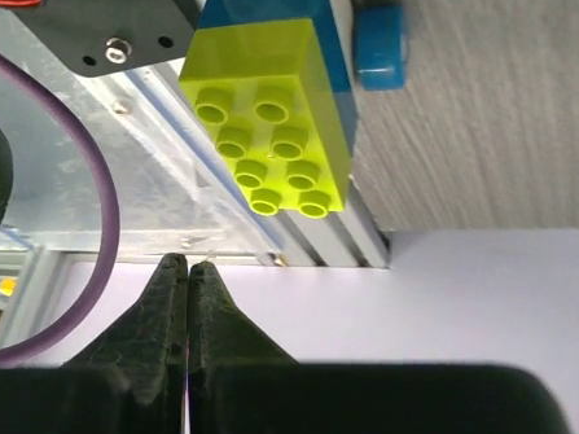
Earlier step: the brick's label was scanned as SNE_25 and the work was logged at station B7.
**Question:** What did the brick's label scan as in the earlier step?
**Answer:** The brick's label was scanned as SNE_25.

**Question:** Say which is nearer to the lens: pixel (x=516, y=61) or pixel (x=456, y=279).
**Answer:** Pixel (x=516, y=61).

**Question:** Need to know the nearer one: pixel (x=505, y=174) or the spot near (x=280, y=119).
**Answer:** The spot near (x=280, y=119).

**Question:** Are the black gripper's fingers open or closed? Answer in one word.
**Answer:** Closed

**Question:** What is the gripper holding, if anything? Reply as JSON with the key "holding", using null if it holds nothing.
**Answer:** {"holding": null}

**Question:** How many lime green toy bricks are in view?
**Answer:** There is one lime green toy brick in view.

